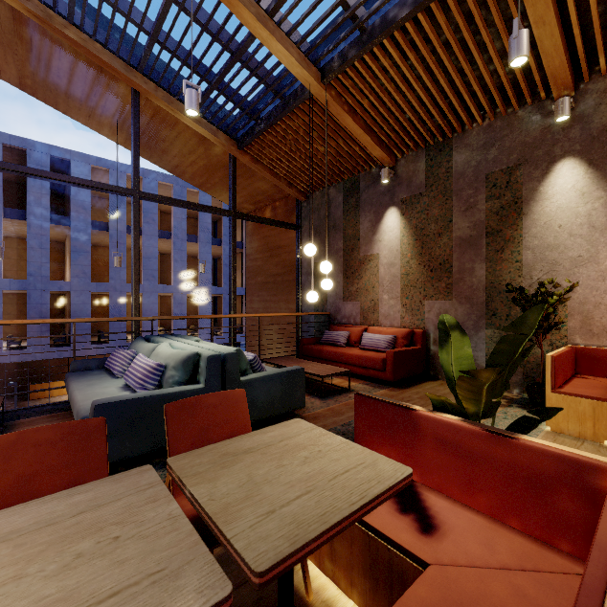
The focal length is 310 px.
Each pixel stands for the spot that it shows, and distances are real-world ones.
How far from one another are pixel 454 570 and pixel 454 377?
2.94 ft

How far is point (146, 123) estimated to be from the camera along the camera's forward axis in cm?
700

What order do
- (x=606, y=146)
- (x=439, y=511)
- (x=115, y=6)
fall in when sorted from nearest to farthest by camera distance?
1. (x=439, y=511)
2. (x=606, y=146)
3. (x=115, y=6)

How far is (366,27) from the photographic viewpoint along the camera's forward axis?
4.09 m

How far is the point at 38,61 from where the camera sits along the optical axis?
5.93 meters

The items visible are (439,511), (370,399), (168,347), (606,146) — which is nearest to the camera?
(439,511)

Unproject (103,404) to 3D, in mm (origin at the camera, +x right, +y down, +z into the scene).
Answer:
(-1533, 776, 2349)

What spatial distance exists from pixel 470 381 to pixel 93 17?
785cm

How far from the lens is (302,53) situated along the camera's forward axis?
4507 mm

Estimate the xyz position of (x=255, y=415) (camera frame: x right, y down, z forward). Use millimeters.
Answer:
(-506, 1168, 3208)

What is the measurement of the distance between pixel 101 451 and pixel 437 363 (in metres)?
5.28

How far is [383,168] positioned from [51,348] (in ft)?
68.7

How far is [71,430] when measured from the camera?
49.9 inches

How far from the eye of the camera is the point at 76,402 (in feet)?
9.10

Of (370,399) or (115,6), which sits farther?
(115,6)

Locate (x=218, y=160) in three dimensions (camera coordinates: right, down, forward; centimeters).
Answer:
(-215, -364, 778)

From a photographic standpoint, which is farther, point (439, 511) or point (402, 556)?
point (439, 511)

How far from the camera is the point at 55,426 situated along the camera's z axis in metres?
1.25

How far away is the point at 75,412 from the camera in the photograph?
2.69 m

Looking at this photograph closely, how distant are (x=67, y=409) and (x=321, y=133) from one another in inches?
236

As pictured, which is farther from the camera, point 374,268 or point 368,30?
point 374,268

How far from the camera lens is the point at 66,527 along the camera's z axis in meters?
0.79

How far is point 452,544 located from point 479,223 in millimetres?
4907
